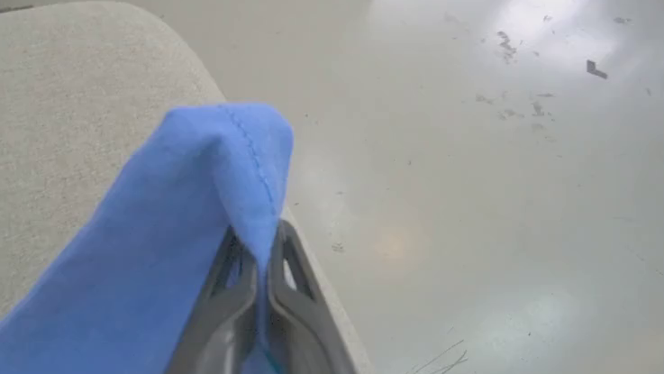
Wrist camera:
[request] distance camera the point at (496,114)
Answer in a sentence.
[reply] The camera is 0.95 m from the point at (496,114).
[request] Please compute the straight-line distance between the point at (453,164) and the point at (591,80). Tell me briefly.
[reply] approx 0.45 m
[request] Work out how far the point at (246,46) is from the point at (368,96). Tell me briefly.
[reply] 0.27 m
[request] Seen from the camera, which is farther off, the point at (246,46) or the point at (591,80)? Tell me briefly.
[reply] The point at (591,80), by depth.
